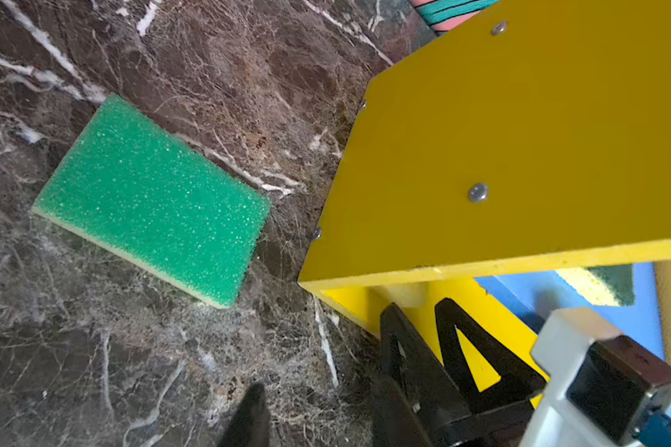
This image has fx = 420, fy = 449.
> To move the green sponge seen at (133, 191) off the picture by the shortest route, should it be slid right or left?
Left.
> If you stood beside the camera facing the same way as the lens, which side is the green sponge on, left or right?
Left.
